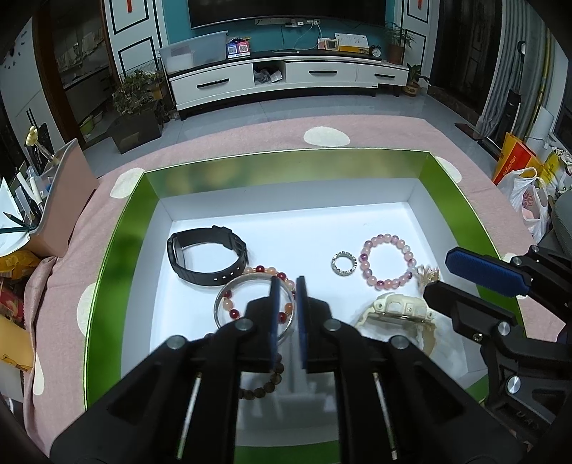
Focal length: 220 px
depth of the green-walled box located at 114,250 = 123 millimetres
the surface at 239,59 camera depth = 1195 millimetres
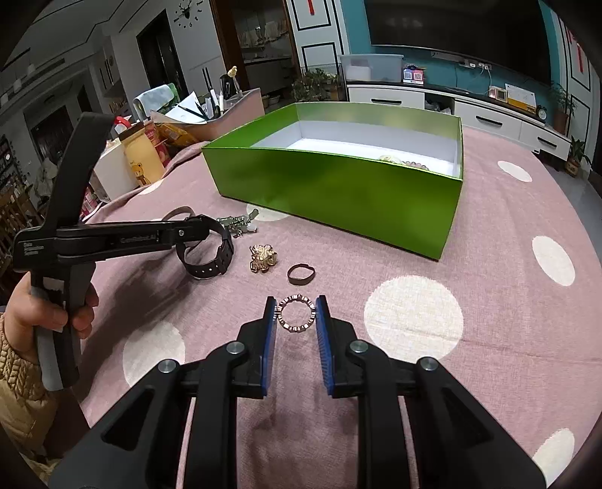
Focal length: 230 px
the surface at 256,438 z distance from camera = 98 millimetres
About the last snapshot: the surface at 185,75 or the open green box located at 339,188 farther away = the surface at 185,75
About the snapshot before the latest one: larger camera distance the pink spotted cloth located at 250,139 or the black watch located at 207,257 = the pink spotted cloth
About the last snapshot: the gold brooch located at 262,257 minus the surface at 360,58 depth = -1088 millimetres
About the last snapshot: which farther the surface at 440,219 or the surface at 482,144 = the surface at 482,144
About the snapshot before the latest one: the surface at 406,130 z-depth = 348 millimetres
